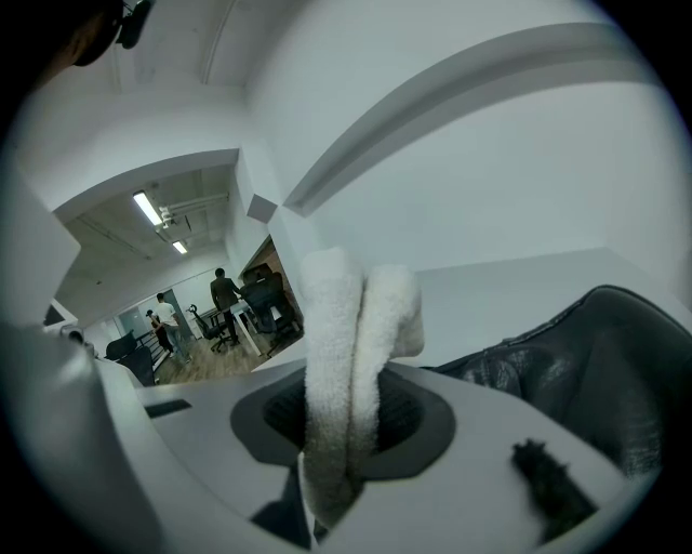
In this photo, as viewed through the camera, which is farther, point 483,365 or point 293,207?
point 293,207

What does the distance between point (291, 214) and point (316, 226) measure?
0.23 metres

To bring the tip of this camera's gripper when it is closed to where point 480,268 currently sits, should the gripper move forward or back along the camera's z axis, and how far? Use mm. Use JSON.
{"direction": "forward", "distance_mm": 404}

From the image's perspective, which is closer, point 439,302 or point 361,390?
point 361,390

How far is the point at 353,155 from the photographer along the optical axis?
30.26 inches

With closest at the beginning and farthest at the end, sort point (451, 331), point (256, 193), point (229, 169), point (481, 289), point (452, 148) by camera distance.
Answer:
point (451, 331) → point (481, 289) → point (452, 148) → point (256, 193) → point (229, 169)

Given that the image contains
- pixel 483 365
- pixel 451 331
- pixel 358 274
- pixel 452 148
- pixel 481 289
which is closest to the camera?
pixel 358 274

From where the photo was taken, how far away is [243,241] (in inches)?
104.23

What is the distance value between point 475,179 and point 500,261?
327 mm

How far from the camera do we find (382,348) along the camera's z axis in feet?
0.26

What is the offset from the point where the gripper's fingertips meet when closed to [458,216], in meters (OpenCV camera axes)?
(0.453, -0.295, 0.455)

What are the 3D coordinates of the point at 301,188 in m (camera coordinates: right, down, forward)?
(-0.323, -0.608, 1.019)

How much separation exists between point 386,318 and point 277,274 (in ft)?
6.45

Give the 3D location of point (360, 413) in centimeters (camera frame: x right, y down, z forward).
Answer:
(0.6, 7.1, 7.0)

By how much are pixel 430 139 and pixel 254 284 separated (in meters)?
1.88

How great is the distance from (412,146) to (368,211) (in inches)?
15.51

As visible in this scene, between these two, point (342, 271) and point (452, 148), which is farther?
point (452, 148)

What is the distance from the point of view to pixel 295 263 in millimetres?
1281

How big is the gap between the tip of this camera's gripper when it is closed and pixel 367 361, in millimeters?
37

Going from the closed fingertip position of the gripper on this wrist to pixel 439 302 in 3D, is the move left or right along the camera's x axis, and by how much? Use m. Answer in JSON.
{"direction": "right", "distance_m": 0.269}

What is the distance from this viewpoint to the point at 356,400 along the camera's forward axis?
0.233 feet

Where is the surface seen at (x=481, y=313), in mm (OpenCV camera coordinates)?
(302, 82, 304)

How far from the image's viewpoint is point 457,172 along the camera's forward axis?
0.49 m

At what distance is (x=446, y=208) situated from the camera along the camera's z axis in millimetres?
585

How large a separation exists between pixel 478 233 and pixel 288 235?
1.20m

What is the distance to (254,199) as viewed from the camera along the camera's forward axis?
1107 mm

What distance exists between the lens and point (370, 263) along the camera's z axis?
1.00 m
